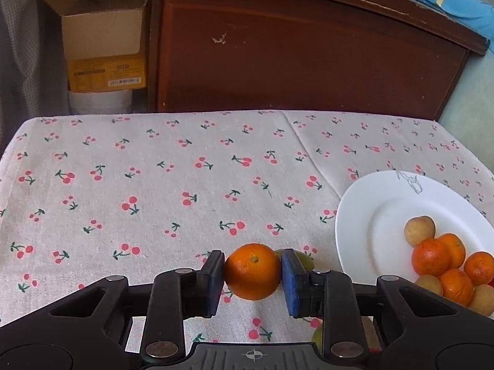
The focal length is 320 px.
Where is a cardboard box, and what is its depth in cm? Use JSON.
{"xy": [105, 21], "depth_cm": 36.7}
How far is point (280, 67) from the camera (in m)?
0.348
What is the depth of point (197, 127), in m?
0.306
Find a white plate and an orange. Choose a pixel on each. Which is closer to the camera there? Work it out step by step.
White plate: pixel (376, 208), depth ≈ 26.3 cm
Orange: pixel (253, 267), depth ≈ 13.6 cm
Depths: 13.6 < 26.3
Closer: orange
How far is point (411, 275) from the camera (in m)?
0.219
